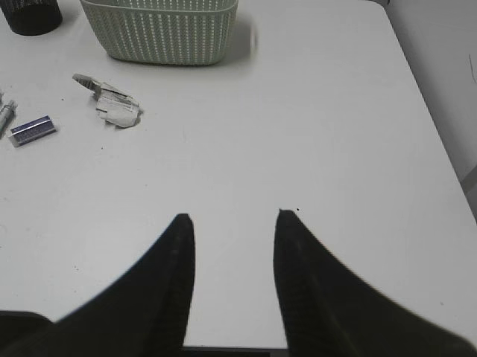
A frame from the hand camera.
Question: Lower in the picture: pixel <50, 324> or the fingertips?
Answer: pixel <50, 324>

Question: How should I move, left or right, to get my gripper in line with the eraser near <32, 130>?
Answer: left

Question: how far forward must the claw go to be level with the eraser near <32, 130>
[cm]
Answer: 30.0

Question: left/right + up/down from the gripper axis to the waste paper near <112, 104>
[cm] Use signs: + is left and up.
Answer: (+14.6, -4.6)

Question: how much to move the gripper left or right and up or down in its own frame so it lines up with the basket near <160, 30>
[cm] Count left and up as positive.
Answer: (+8.7, +3.6)

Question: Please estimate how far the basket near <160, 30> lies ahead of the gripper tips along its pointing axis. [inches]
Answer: 15.4

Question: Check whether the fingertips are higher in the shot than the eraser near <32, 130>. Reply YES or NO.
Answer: NO

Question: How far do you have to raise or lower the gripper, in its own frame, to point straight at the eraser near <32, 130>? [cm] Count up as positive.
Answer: -6.3

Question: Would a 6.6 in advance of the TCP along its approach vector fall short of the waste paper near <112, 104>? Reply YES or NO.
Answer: YES

